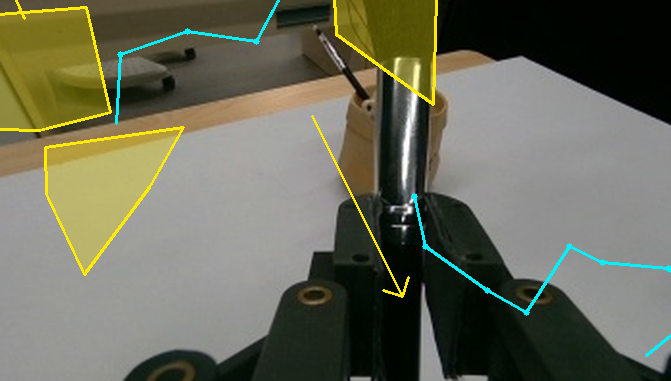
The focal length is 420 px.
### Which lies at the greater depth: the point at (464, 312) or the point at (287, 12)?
point at (287, 12)

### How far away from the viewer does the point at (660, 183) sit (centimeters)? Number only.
37.5

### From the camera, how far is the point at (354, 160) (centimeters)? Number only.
33.4

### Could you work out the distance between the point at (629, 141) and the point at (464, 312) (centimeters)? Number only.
47.1

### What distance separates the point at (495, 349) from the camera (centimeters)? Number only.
7.3

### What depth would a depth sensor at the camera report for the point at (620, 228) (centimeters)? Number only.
32.7

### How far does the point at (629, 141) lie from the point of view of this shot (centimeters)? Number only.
43.4

